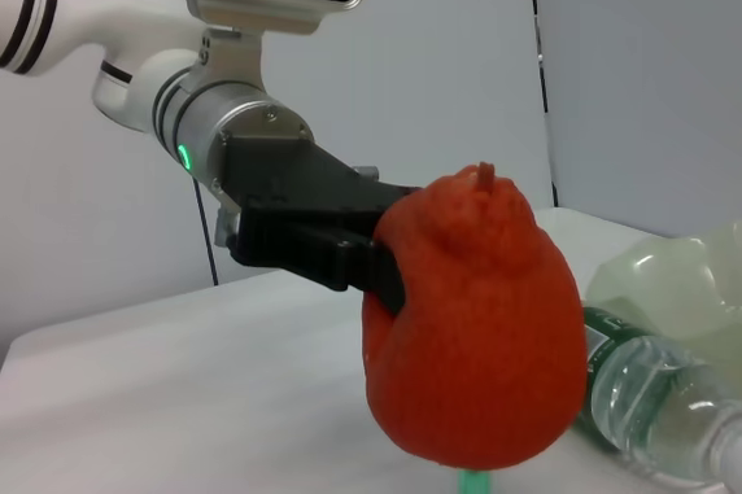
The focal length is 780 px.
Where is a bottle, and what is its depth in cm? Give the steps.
Location: (658, 402)
Endpoints: (648, 467), (712, 371)
Span in pixels = sqrt((712 - 648)**2 + (467 - 371)**2) = 115 px
Actual span ~ 5.8 cm
Distance = focal length * actual span / span in pixels = 780 * 5.8 / 115 = 39.3 cm
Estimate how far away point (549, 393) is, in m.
0.205
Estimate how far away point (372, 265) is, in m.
0.236
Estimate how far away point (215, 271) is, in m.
0.835
